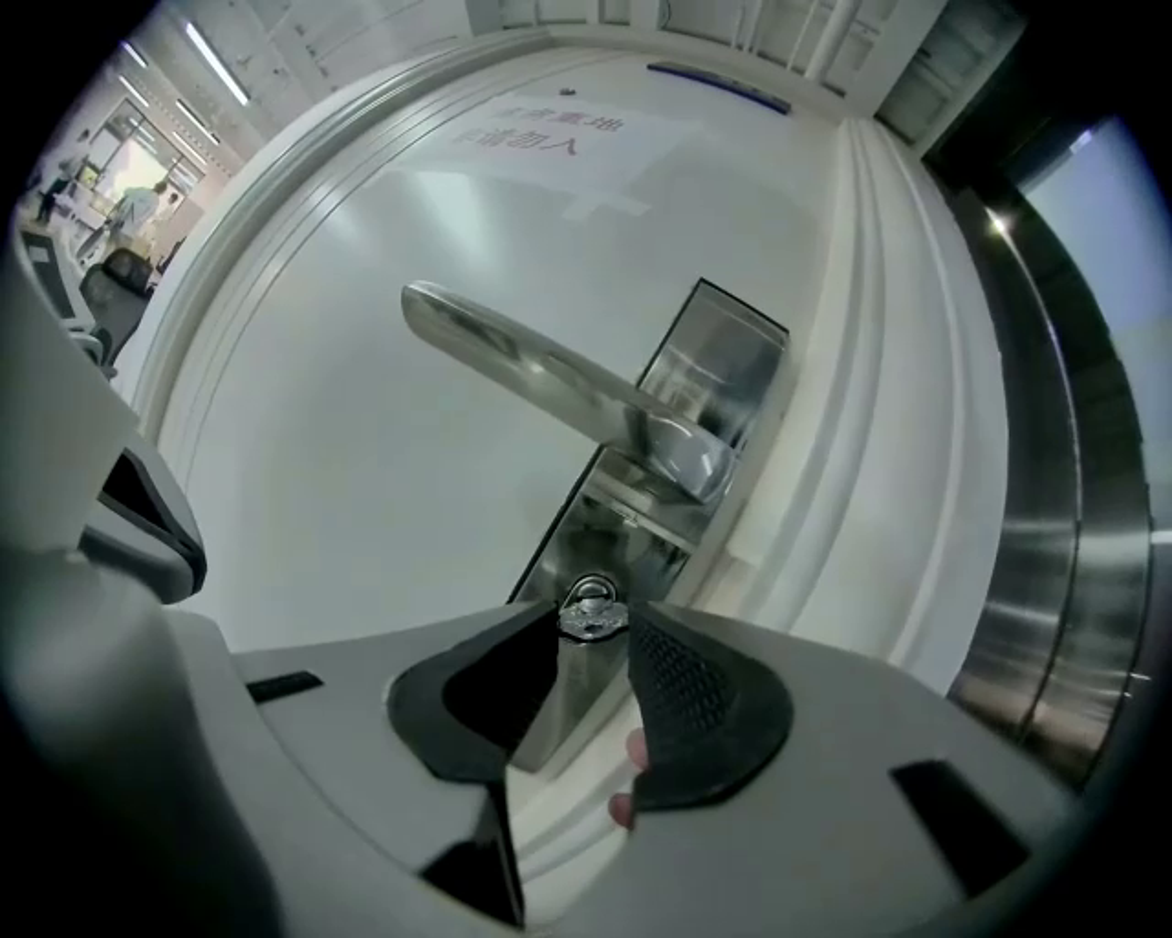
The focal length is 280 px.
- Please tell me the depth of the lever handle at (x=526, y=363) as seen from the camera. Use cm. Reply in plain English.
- From the viewpoint of this photo, the lever handle at (x=526, y=363) is 8.1 cm away.
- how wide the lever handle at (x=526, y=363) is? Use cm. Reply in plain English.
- The width of the lever handle at (x=526, y=363) is 2.0 cm.
